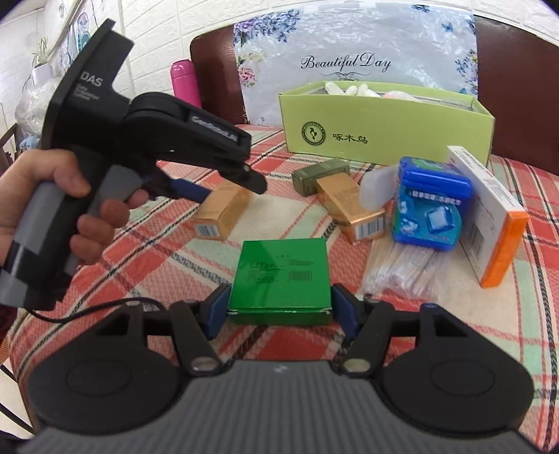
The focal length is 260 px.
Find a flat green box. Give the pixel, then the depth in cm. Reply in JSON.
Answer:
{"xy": [281, 276], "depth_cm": 13.5}

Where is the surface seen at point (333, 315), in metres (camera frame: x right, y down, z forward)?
(0.026, 0.044, 0.122)

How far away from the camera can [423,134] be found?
0.253 m

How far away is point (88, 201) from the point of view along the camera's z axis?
12.3 centimetres

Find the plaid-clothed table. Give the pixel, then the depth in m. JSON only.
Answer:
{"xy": [489, 332], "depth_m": 0.117}

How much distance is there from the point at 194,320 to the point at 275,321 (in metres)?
0.059

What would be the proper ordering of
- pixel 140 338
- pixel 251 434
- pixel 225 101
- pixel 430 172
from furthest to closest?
pixel 225 101 → pixel 430 172 → pixel 140 338 → pixel 251 434

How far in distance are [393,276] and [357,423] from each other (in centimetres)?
13.1

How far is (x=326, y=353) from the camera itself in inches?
5.16

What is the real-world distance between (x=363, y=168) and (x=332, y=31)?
0.936 feet

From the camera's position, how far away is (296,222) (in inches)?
9.26

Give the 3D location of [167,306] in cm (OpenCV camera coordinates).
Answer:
(-8.1, 5.8, 16.9)

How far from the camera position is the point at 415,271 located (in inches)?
6.22

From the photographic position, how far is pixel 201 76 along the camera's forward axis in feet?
1.875

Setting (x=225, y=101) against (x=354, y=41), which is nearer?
(x=354, y=41)

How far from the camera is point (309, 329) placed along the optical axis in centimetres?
14.6

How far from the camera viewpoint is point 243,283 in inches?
5.27

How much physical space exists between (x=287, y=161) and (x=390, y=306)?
28.6 centimetres

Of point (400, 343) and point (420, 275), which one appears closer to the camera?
point (400, 343)
